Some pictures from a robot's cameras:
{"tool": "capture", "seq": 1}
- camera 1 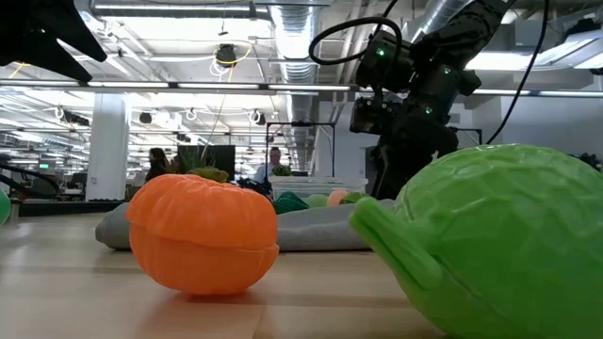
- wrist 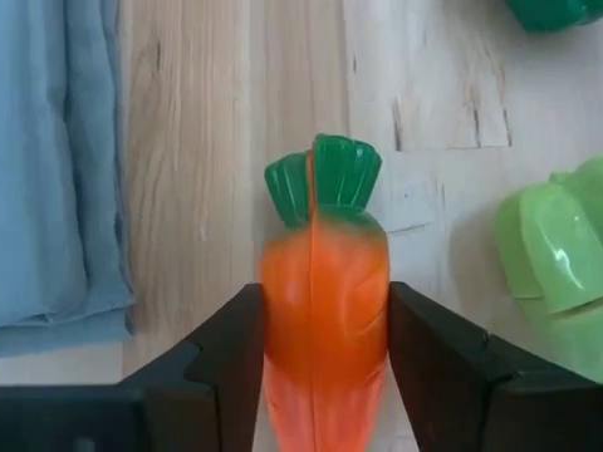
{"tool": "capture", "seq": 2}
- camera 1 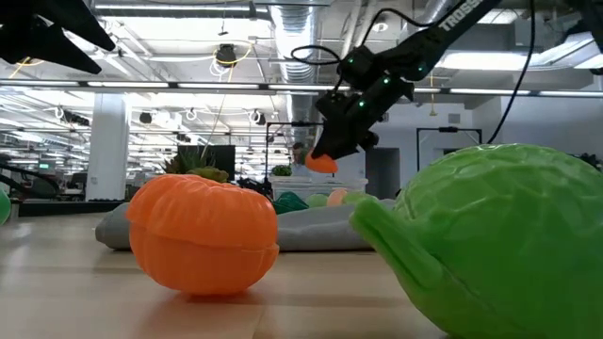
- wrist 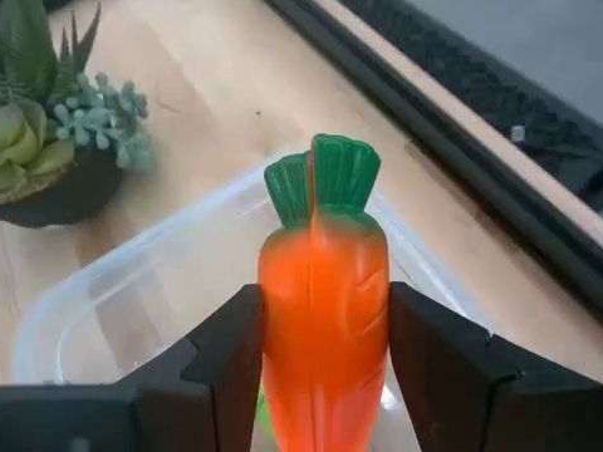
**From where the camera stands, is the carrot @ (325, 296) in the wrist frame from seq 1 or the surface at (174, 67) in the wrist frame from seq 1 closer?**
the carrot @ (325, 296) in the wrist frame from seq 1

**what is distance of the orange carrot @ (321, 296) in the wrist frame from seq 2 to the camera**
3.7 inches

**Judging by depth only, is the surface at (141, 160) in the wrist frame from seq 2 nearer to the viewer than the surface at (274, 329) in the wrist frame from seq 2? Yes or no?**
no

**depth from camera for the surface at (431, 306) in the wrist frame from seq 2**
3.5 inches

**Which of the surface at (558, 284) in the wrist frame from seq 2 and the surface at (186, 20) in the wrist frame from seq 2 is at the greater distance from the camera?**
the surface at (186, 20) in the wrist frame from seq 2

